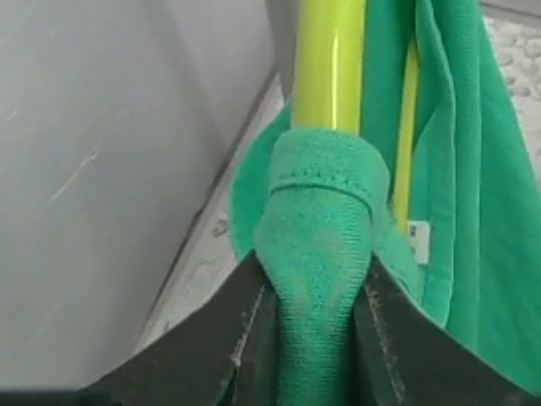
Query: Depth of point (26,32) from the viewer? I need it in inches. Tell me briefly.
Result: The camera sees point (26,32) at a depth of 16.3 in.
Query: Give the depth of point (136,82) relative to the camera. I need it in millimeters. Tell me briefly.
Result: The estimated depth of point (136,82) from the camera is 522 mm.
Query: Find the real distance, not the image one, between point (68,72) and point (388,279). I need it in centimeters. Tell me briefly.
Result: The real-world distance between point (68,72) and point (388,279) is approximately 37.3 cm.
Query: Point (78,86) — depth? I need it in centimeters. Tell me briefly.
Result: In this image, the depth of point (78,86) is roughly 46.9 cm.
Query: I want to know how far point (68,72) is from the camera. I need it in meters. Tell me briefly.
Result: Point (68,72) appears at a camera distance of 0.457 m.
